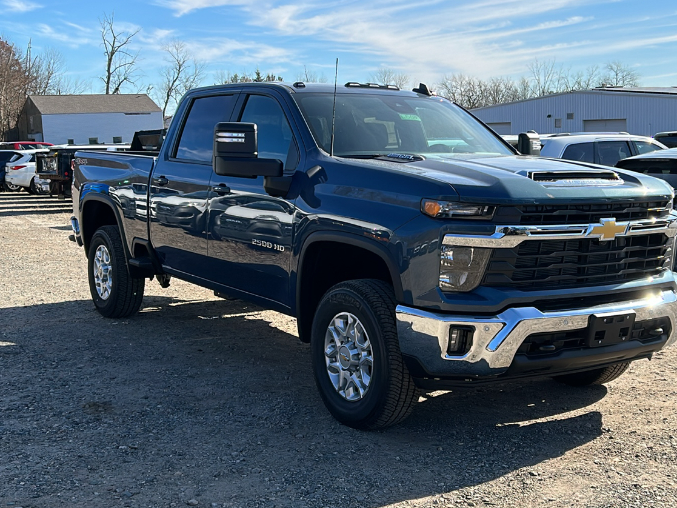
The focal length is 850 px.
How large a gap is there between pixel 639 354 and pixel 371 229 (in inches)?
64.3

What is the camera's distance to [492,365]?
4182mm

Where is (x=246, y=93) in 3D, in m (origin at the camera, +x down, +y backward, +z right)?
(-1.18, -6.23, -0.67)

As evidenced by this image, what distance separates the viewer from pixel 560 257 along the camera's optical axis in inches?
172

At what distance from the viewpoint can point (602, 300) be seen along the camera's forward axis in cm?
449

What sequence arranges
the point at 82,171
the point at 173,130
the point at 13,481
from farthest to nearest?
the point at 82,171, the point at 173,130, the point at 13,481

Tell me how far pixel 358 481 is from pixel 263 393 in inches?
65.1

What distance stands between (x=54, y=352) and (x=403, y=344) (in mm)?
3622

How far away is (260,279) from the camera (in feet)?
18.6

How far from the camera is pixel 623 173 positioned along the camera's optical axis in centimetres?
498

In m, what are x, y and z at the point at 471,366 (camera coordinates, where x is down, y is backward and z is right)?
(0.56, -4.20, 0.67)

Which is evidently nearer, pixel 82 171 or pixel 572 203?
pixel 572 203

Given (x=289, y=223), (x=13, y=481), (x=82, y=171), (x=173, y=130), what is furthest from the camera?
(x=82, y=171)

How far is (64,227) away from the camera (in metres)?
18.0

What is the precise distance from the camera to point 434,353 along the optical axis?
166 inches

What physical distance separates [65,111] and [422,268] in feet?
253

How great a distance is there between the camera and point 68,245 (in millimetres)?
14454

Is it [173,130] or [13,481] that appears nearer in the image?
[13,481]

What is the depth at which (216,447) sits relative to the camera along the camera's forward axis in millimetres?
4665

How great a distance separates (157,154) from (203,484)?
4029 millimetres

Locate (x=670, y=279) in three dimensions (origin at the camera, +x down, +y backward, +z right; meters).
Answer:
(0.15, -4.80, 1.93)

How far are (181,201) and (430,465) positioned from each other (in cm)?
314
